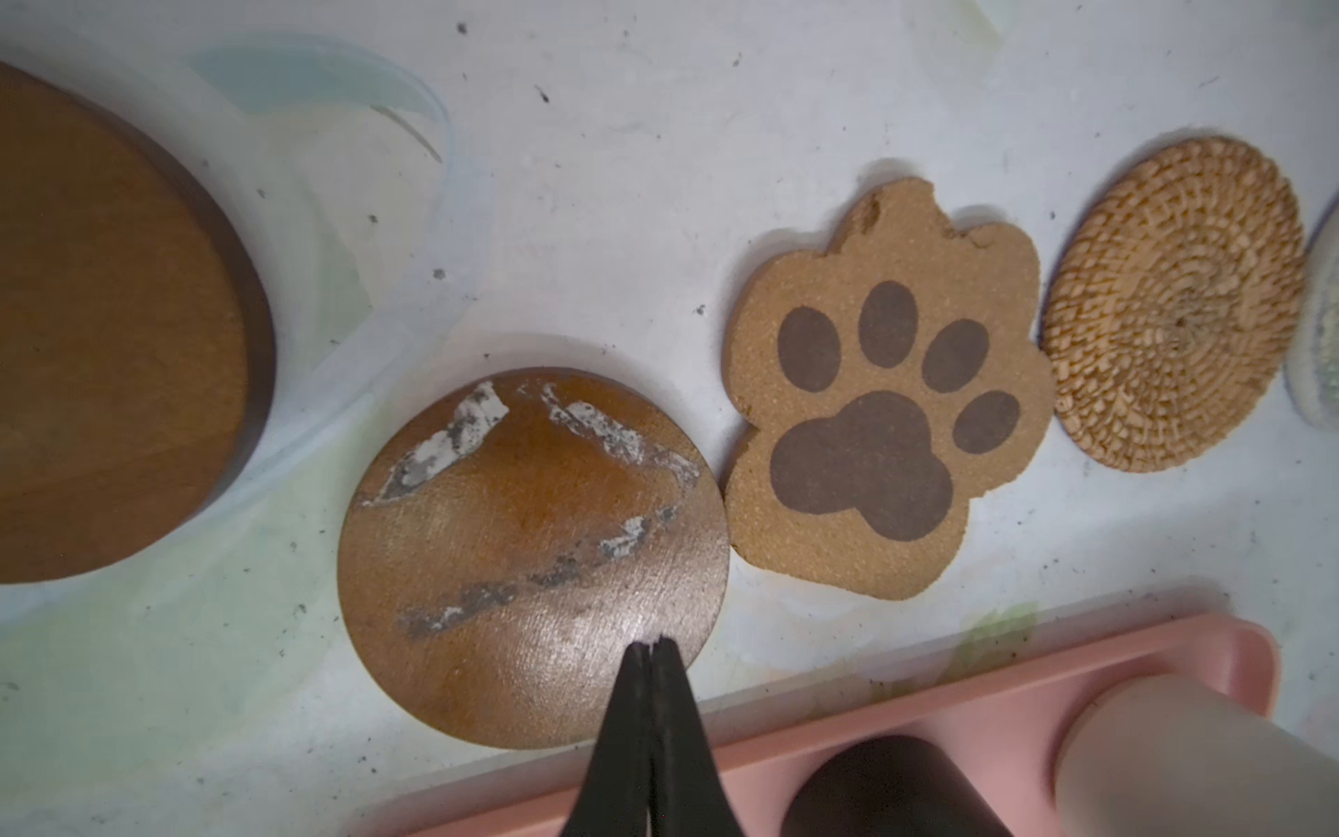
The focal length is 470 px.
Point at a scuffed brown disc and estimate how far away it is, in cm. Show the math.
Pixel: (532, 559)
Edges: (371, 677), (687, 437)
Apparent size = sqrt((687 - 371)**2 + (677 - 437)**2) = 397 px
True size ~ 10.9 cm
Depth = focal length * true size / apparent size = 470 * 10.9 / 397 = 12.9 cm
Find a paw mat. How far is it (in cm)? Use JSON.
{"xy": [888, 405], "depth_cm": 14.8}
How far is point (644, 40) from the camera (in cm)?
12.3
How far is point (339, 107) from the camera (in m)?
0.11
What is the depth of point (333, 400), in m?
0.13
